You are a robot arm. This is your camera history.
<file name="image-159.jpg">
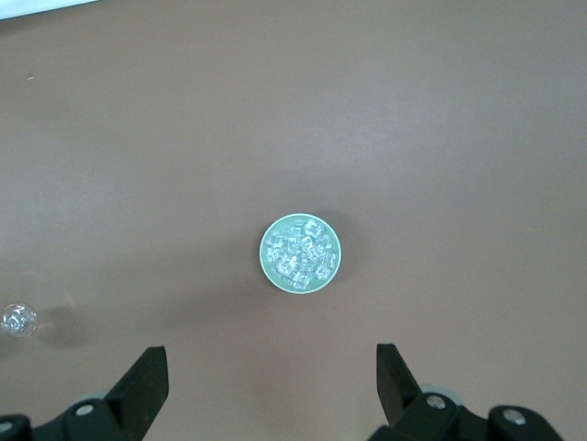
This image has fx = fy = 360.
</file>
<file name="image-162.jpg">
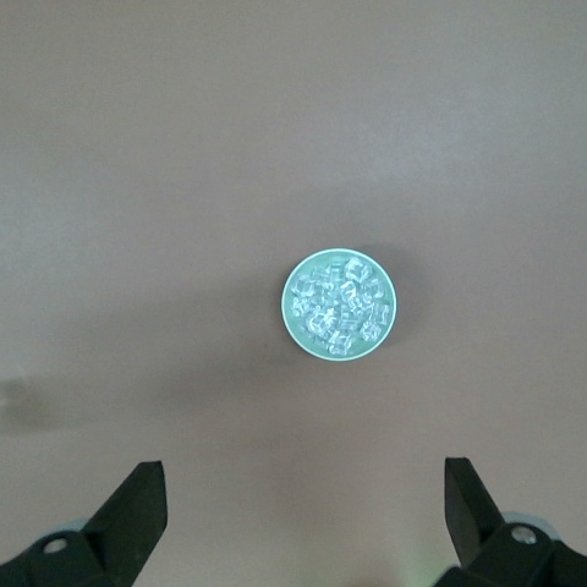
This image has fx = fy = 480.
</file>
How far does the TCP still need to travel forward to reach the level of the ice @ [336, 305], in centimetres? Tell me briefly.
Approx. 41.0 cm.
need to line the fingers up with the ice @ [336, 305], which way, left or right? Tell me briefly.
From what I can see, right.
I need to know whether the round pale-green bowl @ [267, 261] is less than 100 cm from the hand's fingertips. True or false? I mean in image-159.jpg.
True.
